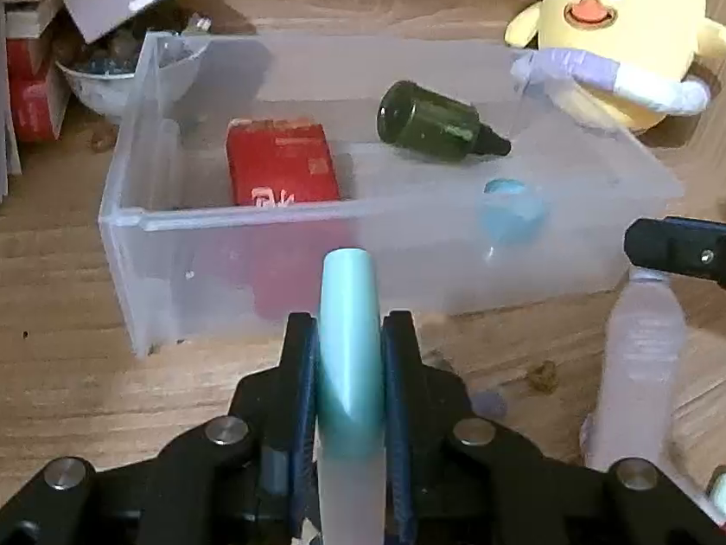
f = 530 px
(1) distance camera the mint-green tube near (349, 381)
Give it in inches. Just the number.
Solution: 3.8
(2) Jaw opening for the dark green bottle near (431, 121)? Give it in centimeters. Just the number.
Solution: 4.0
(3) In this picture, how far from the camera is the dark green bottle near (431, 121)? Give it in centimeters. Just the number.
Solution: 31.2
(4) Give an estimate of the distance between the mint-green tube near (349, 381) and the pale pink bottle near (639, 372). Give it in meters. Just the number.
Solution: 0.126
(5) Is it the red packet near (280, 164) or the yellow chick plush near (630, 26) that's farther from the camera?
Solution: yellow chick plush
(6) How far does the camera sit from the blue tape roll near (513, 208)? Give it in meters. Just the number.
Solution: 0.202
